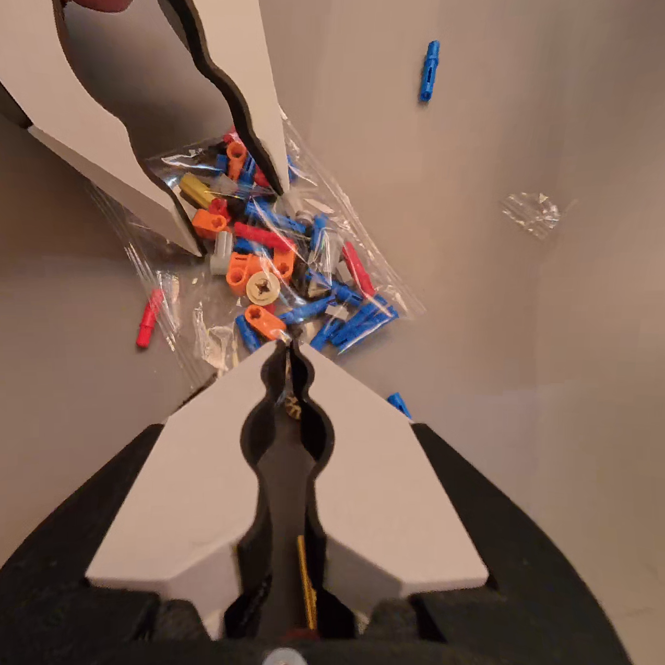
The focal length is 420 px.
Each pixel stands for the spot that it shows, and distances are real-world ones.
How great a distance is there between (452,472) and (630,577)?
105 mm

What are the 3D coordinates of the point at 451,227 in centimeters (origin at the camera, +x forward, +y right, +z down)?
(17.6, 4.5, -3.8)

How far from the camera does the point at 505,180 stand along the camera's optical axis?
182 mm

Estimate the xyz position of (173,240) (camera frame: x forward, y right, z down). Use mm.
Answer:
(159, -61, -33)

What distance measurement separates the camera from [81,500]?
2.68 inches

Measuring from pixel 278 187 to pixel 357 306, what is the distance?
5.4cm

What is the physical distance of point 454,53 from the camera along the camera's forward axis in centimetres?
20.0

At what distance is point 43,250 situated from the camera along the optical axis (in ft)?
0.563

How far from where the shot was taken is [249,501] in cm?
7.1

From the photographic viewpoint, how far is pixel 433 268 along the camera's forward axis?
0.560ft

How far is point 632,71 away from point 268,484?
0.217 meters

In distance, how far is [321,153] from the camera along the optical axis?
0.610 feet

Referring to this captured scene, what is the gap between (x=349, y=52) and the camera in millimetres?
201

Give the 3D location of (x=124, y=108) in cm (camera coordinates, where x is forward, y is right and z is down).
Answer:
(19.2, -9.3, -9.7)

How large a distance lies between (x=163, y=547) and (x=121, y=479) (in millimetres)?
19

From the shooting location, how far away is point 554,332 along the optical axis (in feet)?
0.536
